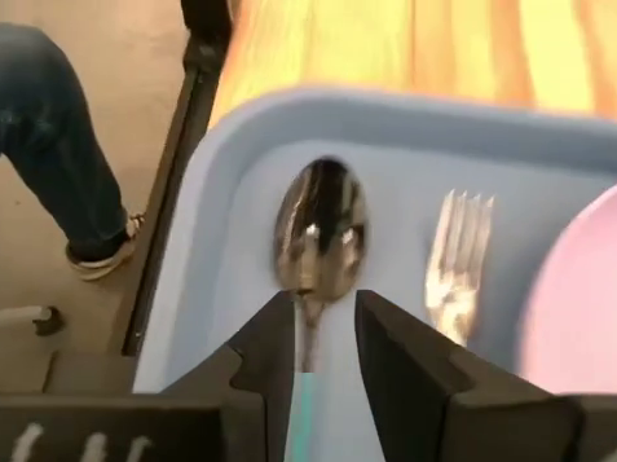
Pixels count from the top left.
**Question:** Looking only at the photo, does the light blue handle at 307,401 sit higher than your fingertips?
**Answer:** No.

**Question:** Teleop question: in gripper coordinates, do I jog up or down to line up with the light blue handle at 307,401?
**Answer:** Move down.

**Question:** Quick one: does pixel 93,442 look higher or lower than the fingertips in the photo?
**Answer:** In the photo, pixel 93,442 appears lower than the fingertips.

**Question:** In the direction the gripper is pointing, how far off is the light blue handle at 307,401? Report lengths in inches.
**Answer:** 1.6 in in the pointing direction.

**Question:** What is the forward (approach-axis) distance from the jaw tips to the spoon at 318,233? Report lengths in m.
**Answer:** Approximately 0.071 m.

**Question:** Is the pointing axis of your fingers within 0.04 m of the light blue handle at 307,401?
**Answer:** no

